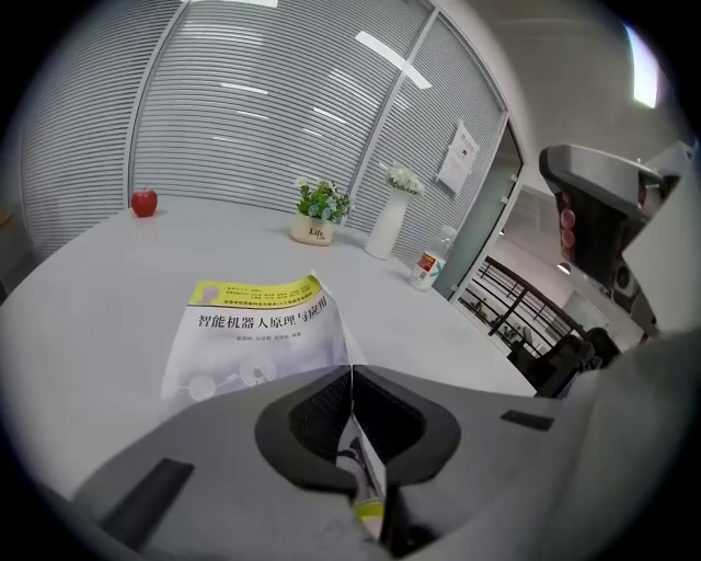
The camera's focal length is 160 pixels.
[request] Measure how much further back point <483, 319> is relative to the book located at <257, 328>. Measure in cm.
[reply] 190.2 cm.
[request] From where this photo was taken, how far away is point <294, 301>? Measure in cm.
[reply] 21.6 cm.
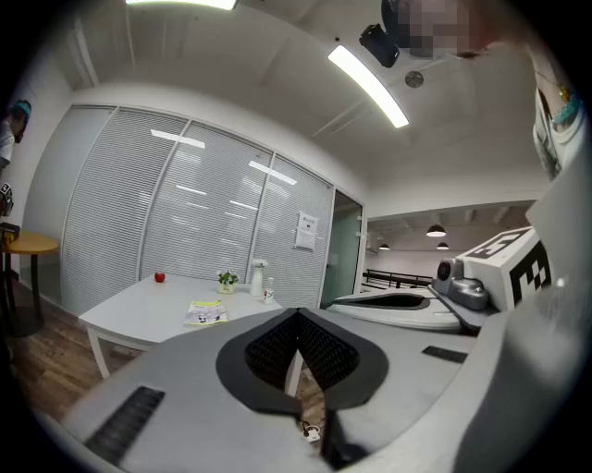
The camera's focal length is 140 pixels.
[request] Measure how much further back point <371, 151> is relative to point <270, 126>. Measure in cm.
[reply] 96.8 cm.
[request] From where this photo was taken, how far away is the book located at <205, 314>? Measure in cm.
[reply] 55.6 cm.
